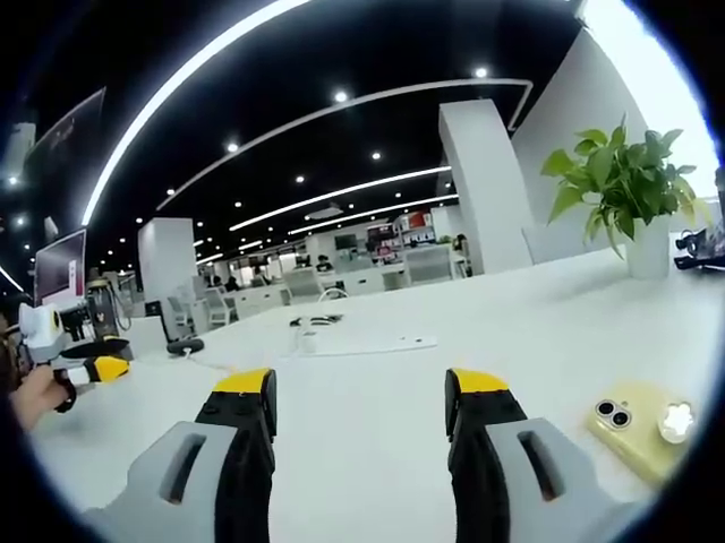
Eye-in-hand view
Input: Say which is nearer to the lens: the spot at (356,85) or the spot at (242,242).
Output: the spot at (356,85)
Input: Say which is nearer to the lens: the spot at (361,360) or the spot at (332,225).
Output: the spot at (361,360)
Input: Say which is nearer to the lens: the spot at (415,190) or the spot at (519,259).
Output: the spot at (519,259)
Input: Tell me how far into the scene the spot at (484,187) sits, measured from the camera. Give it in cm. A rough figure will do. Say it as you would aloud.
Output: two hundred seventeen centimetres
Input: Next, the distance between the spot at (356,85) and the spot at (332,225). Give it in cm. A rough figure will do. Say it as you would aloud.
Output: two hundred ninety-seven centimetres
